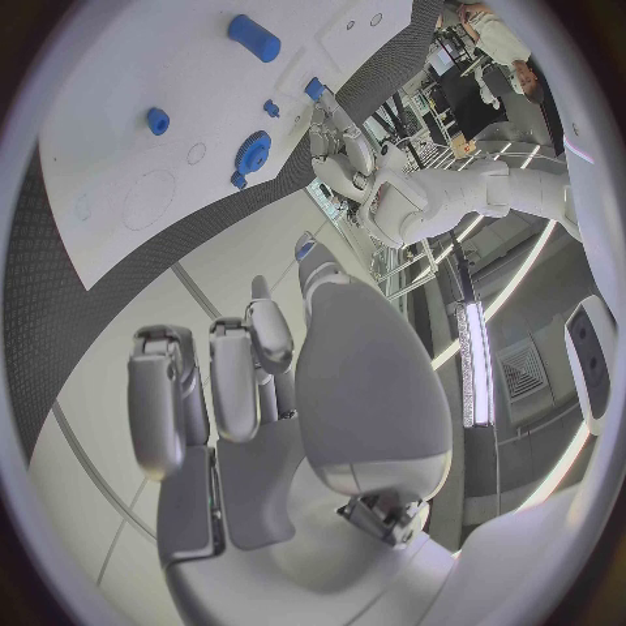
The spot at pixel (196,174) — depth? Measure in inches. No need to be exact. 7 inches.
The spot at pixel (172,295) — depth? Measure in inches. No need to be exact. 31 inches.
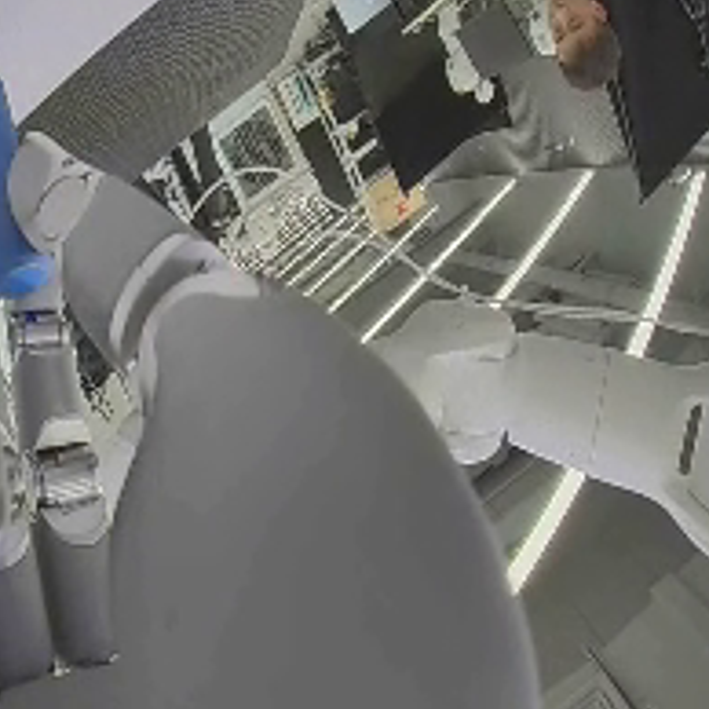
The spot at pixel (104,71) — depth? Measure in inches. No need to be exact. 8 inches.
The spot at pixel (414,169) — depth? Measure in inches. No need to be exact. 106 inches.
